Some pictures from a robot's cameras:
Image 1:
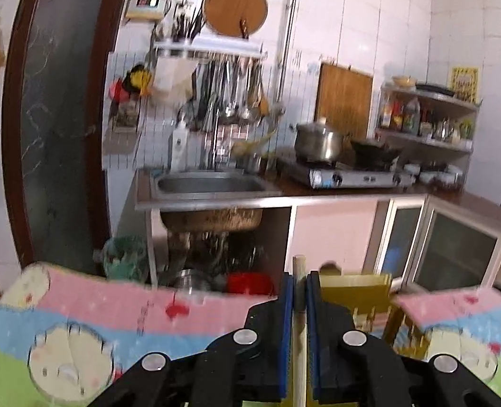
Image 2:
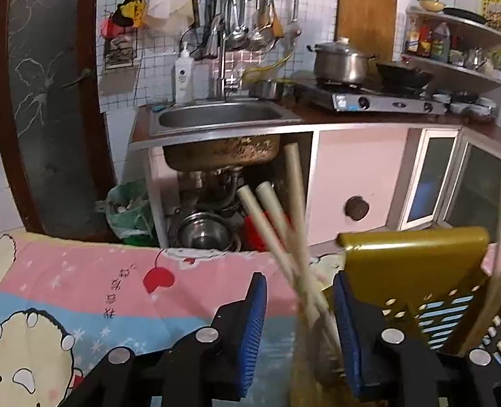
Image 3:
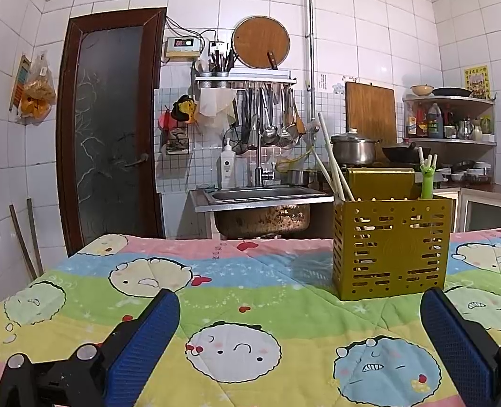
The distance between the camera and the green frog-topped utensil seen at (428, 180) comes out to 0.36 metres.
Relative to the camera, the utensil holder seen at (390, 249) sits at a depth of 0.33 metres.
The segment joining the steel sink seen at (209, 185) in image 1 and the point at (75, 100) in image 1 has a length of 0.85 metres.
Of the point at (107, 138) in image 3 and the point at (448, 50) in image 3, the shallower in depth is the point at (107, 138) in image 3.
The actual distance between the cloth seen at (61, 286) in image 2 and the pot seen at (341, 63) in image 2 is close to 1.19 metres.
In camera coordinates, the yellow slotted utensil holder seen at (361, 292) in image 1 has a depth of 0.29 metres.
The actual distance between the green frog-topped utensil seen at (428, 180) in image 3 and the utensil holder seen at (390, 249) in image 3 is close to 0.13 metres.
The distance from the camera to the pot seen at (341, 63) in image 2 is 1.07 metres.
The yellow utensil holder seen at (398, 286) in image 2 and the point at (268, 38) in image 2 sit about 1.34 metres from each other.
